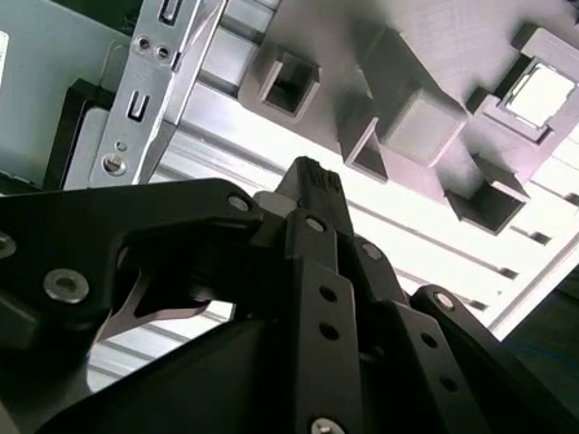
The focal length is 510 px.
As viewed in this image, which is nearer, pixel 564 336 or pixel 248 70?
pixel 248 70

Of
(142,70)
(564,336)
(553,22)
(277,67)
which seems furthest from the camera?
(564,336)

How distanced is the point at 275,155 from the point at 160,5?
220 mm

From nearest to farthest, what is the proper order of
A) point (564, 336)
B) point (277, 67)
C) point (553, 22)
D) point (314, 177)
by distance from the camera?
1. point (314, 177)
2. point (277, 67)
3. point (553, 22)
4. point (564, 336)

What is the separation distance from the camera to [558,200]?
0.400m

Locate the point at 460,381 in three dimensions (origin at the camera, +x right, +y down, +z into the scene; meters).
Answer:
(0.029, 0.028, 0.086)

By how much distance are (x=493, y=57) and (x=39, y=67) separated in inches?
10.79

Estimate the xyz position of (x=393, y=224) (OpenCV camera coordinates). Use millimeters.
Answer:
(83, 6, 411)

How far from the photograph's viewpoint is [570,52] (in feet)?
1.059

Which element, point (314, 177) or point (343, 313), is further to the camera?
point (314, 177)

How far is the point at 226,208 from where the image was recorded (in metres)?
0.112

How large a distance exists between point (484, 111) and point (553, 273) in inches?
6.89

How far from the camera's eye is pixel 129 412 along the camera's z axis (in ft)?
0.206

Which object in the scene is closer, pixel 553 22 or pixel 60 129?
pixel 60 129

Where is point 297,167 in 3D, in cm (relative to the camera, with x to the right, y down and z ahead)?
(0.3, -1.5, 15.9)

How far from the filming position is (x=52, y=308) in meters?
0.069

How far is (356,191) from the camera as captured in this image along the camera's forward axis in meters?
0.396

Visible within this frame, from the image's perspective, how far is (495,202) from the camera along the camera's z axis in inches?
14.59

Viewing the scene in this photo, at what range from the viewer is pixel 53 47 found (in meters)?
0.185

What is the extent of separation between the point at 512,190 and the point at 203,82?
22.1 cm

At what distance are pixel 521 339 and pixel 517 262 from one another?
132.1cm

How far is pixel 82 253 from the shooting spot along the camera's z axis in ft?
0.265

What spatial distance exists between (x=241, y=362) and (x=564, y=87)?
0.331 m
